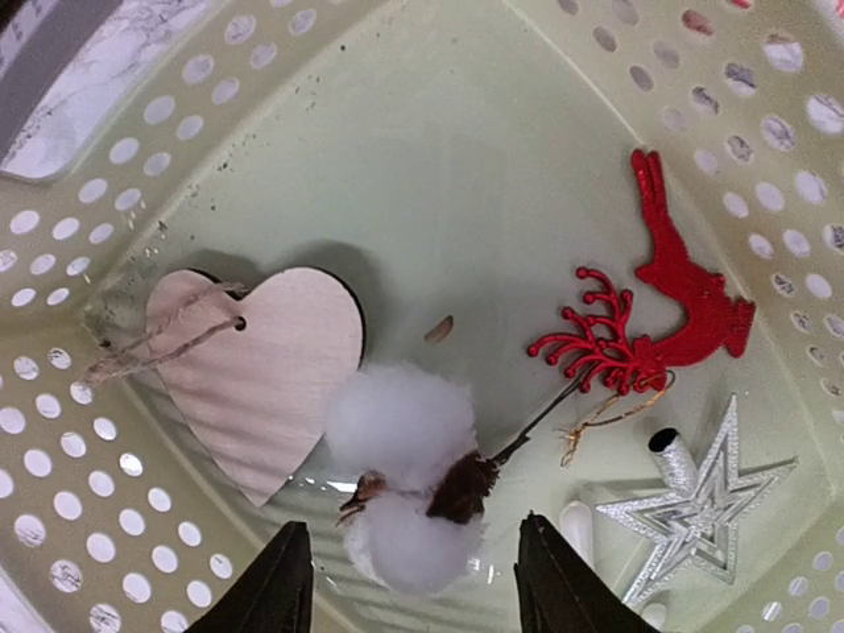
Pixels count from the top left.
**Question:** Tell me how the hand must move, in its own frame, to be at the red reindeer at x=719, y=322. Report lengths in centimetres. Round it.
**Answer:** Right 10 centimetres, up 3 centimetres, forward 5 centimetres

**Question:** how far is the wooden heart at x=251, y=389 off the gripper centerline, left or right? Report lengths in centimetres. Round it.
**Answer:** Left 5 centimetres

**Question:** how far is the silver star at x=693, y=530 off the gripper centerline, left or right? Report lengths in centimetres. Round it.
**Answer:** Right 10 centimetres

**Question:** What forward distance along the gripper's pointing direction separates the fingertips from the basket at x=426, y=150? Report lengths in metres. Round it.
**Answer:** 0.08 metres

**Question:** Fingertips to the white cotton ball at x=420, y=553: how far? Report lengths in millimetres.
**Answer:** 10 millimetres

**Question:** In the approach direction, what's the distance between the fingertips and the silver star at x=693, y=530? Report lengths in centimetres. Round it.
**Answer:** 2 centimetres

